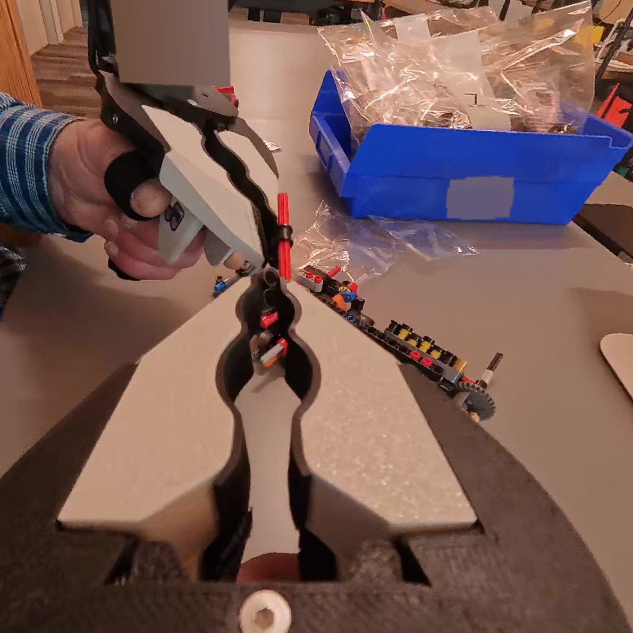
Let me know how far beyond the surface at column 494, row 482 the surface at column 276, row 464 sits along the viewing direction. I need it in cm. 17
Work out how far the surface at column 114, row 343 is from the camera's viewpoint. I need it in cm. 29
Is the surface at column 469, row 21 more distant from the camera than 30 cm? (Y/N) Y.
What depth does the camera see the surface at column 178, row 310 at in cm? 32
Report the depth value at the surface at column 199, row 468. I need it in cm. 7
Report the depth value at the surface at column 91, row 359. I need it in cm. 27
